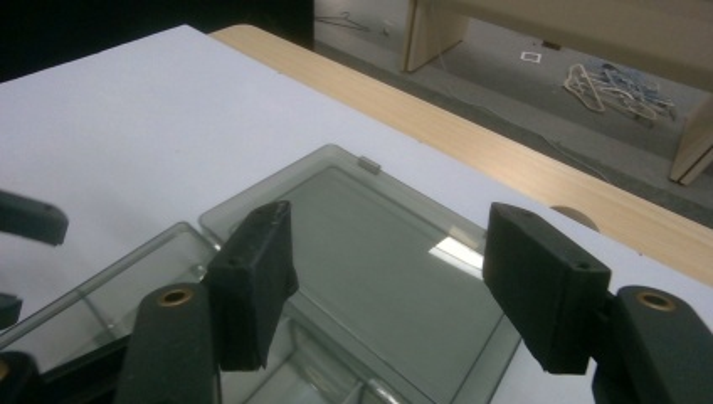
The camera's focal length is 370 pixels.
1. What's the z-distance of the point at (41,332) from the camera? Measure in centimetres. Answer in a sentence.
Seen from the camera, the point at (41,332) lies at a depth of 18.6 cm.
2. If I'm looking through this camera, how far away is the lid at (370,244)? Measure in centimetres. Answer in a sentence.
In camera coordinates, the lid at (370,244) has a depth of 26.9 cm.
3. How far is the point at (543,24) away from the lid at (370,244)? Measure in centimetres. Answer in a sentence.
The point at (543,24) and the lid at (370,244) sit about 133.1 cm from each other.
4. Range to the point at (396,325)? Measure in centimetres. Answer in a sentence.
From where the picture was taken, the point at (396,325) is about 22.9 cm away.
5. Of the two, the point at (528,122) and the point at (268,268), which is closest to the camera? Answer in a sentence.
Looking at the point at (528,122) and the point at (268,268), what sits nearer the lens is the point at (268,268).
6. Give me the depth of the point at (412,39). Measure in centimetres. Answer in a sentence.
The camera sees the point at (412,39) at a depth of 155.1 cm.
